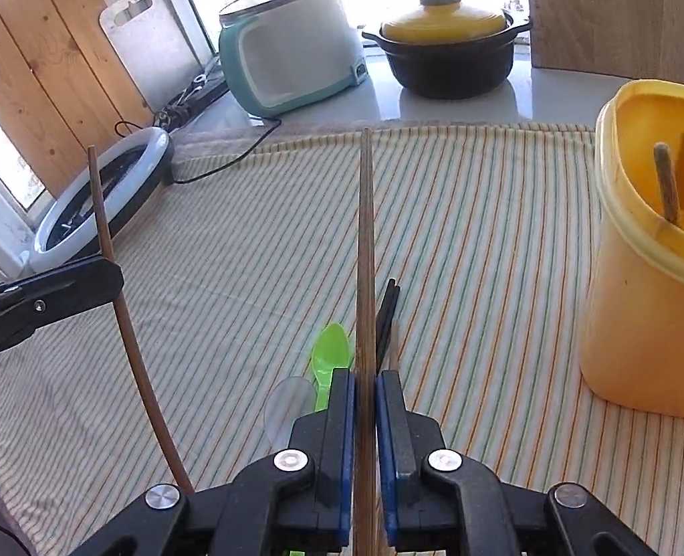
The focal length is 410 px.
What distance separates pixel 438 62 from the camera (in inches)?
15.01

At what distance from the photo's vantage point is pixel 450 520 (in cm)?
6.7

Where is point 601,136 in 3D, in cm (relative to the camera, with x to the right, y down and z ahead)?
(9.9, -5.4, 12.8)

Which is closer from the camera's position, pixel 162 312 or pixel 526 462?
pixel 526 462

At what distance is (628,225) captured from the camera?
0.104m

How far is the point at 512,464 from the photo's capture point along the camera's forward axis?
0.189 m

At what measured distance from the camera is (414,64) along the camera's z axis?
1.298 ft

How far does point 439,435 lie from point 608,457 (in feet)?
0.511

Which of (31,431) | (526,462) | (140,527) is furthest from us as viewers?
(31,431)

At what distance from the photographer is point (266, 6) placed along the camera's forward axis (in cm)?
39.0

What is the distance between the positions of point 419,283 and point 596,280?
0.130 meters

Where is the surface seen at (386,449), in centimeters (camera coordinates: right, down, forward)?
(1.0, 3.8, 8.6)

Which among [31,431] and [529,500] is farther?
[31,431]

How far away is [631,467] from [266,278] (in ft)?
0.937

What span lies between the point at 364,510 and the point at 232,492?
0.057 metres

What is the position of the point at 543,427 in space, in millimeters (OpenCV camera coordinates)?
(109, 82, 196)

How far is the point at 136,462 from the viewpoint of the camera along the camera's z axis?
248 mm

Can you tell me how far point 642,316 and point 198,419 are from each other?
0.865 ft

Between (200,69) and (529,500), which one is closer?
(529,500)

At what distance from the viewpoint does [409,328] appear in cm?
25.9

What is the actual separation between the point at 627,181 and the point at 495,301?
0.512 feet

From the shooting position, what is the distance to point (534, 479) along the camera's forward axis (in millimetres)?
180

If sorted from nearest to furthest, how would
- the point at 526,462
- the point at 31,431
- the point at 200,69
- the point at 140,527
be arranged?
the point at 140,527 < the point at 526,462 < the point at 31,431 < the point at 200,69
